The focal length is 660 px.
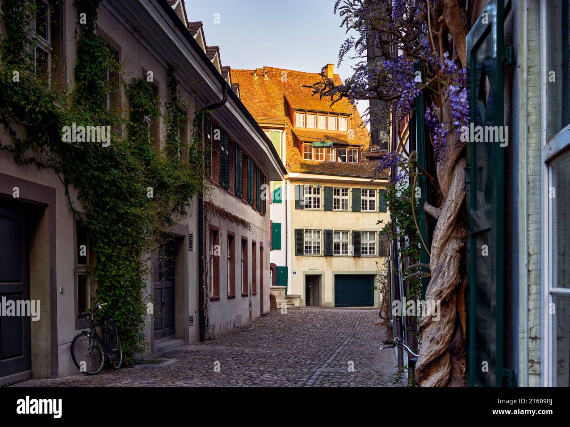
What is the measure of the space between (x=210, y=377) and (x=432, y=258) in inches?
221

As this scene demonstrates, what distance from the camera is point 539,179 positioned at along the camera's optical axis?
2612 mm

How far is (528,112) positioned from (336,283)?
39.6m

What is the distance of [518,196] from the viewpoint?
2.81 m

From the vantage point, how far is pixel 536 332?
2639mm

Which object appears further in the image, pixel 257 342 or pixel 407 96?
pixel 257 342

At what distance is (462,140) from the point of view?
4419mm

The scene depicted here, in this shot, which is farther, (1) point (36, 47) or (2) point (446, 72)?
(1) point (36, 47)

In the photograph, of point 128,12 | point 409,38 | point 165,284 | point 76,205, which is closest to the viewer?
point 409,38

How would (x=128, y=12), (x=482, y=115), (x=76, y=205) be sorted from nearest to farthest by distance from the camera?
(x=482, y=115)
(x=76, y=205)
(x=128, y=12)

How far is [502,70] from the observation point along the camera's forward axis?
2.98 meters

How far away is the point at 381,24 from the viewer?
6325 millimetres

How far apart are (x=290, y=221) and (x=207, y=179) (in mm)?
24607

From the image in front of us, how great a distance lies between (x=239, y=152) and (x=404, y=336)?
38.6 feet

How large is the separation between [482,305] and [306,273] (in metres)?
37.4

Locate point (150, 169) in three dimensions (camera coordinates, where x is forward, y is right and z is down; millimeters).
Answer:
(11694, -2363, -771)

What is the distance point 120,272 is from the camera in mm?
10022

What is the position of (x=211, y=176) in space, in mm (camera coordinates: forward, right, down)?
(17186, -1901, -959)

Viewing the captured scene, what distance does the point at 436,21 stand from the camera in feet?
17.6

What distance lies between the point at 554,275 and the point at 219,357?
409 inches

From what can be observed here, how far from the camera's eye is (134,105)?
1165 centimetres

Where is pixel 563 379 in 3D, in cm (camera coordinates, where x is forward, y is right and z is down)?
(239, 100, 60)

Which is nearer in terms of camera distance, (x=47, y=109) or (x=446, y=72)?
(x=446, y=72)
